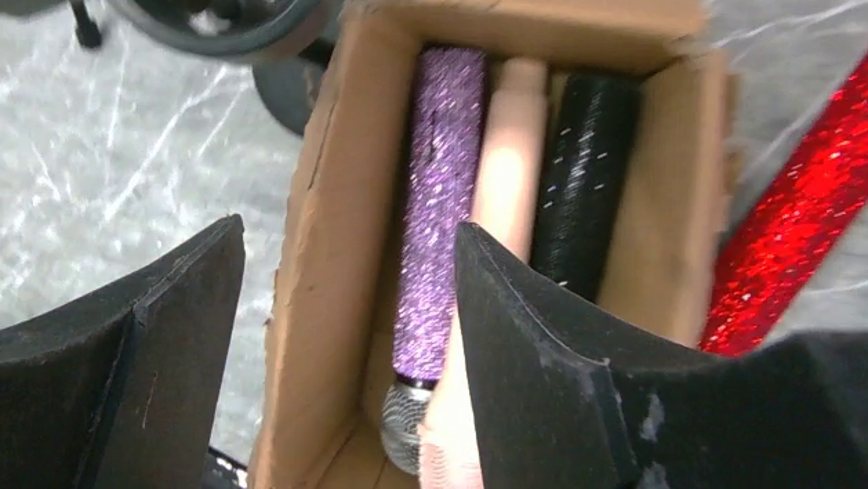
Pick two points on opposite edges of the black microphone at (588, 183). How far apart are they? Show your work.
True size ≈ 4.2 cm
Edges: (542, 173), (621, 191)
Size in the image = √((621 - 542)² + (191 - 173)²) = 81 px
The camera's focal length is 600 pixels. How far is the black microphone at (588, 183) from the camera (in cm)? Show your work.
Depth = focal length × true size / size in the image = 600 × 4.2 / 81 = 31.1 cm
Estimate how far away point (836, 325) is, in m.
0.318
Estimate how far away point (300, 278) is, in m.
0.255
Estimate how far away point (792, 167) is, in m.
0.307
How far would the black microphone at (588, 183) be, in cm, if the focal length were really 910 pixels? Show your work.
Depth = focal length × true size / size in the image = 910 × 4.2 / 81 = 47.2 cm
